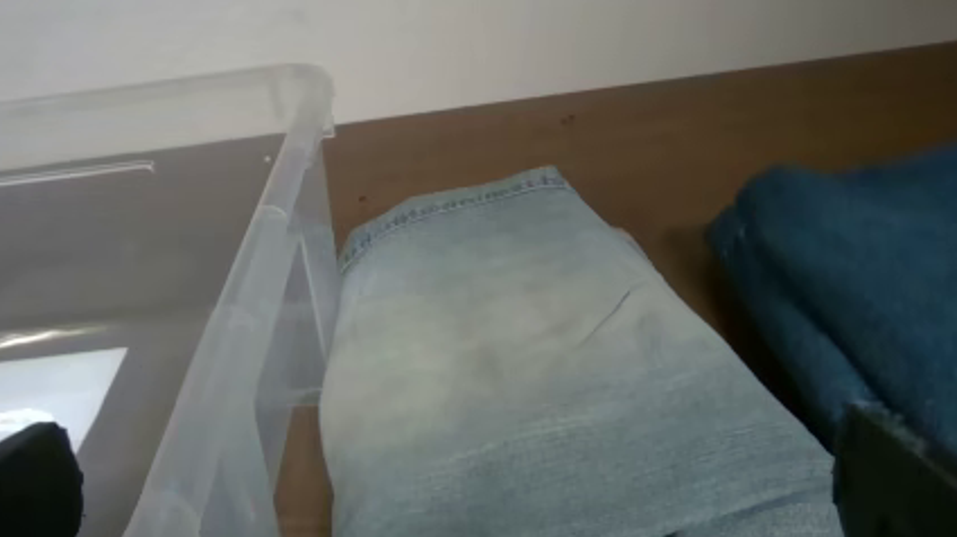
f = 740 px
(1) Starting at the middle of the photo, does the path to the blue cloth located at x=940, y=271 head away from or towards the left border? Return JSON.
Solution: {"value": "away from"}
(2) If this photo were printed on thin paper and viewed from the front, which side would the blue cloth located at x=940, y=271 be on, right or left? Return JSON.
Solution: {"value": "right"}
